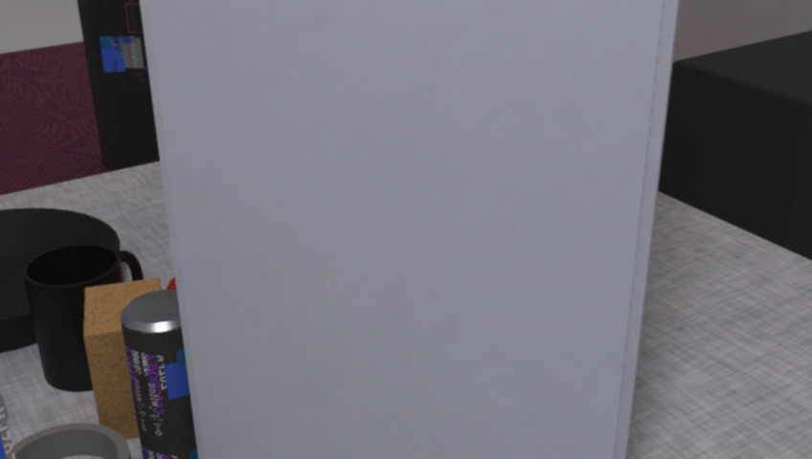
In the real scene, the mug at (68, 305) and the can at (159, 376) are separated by 0.154 m, point to point.
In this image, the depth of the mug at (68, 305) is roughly 0.756 m.
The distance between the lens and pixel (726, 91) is 1.474 m.
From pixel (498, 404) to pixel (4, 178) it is 3.271 m.
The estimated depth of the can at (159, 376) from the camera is 0.644 m.
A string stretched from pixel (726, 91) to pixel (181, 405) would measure 1.091 m.
